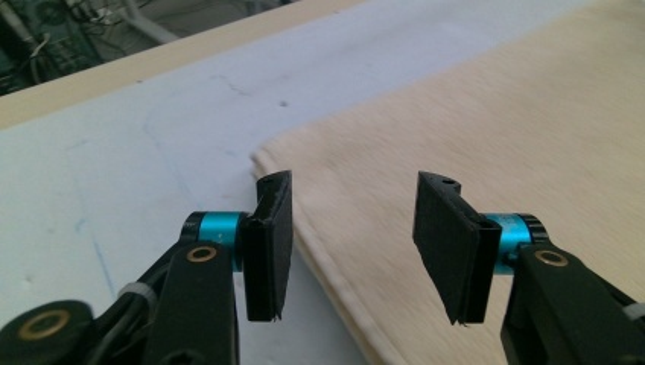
1. Find the depth of point (368,175).
[a] 2.6 cm
[b] 5.1 cm
[c] 20.7 cm
[d] 10.3 cm
[c] 20.7 cm
2. Of point (114,23) and point (446,69), which one is farther from the camera?
[a] point (446,69)
[b] point (114,23)
[b] point (114,23)
3. Along the viewing direction, how far away is point (107,228)?
[a] 39.1 cm
[b] 18.5 cm
[b] 18.5 cm
4. What's the distance between point (114,23) and point (446,69)?
[a] 186.4 cm
[b] 66.6 cm
[c] 111.4 cm
[a] 186.4 cm
5. Tell me how far it is between point (368,175) and point (107,228).
[a] 15.5 cm
[b] 56.7 cm
[c] 29.6 cm
[a] 15.5 cm
6. Please tell me the depth of point (175,260) as seen from the camera.
[a] 2.9 cm
[b] 6.8 cm
[c] 4.4 cm
[d] 10.3 cm
[b] 6.8 cm
